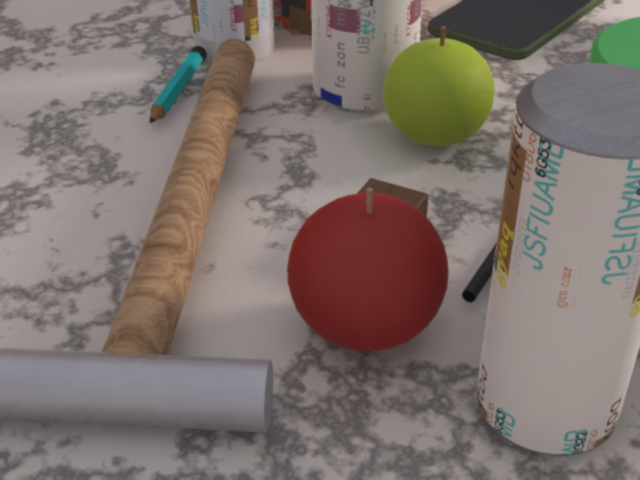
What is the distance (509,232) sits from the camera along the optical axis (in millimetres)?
284

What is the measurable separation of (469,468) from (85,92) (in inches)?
13.82

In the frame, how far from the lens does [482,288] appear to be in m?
0.397

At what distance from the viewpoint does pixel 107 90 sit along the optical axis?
55.5 cm

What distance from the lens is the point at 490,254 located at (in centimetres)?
41.1

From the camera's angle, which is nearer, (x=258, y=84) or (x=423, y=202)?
(x=423, y=202)

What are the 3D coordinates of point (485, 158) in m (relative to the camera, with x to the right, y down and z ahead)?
(0.090, -0.044, 0.487)

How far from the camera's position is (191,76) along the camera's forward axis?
22.00 inches

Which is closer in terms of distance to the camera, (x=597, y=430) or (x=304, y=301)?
(x=597, y=430)

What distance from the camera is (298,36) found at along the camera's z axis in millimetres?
615

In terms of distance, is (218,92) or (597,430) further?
(218,92)

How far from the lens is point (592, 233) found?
0.857 feet

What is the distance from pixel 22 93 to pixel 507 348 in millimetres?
373

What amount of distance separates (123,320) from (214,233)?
0.096 m

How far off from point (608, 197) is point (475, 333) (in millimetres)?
136

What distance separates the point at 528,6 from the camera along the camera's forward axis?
2.070ft

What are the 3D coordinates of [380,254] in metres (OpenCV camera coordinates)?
(0.023, 0.005, 0.333)
